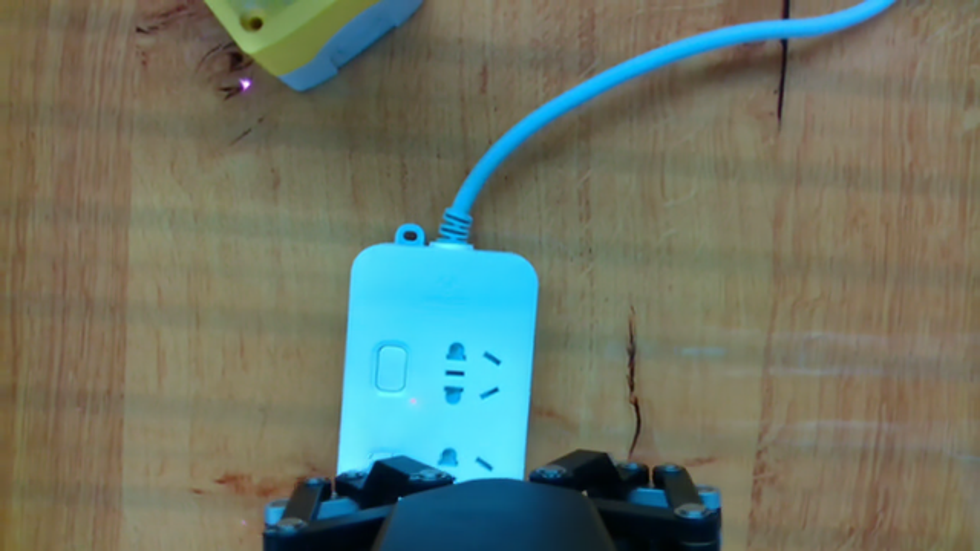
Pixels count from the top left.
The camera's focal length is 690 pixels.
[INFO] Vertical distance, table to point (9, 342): 0.0 cm
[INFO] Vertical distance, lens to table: 29.8 cm
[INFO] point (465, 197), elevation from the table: 1.7 cm
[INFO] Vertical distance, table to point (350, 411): 2.9 cm
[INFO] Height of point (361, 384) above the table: 2.9 cm
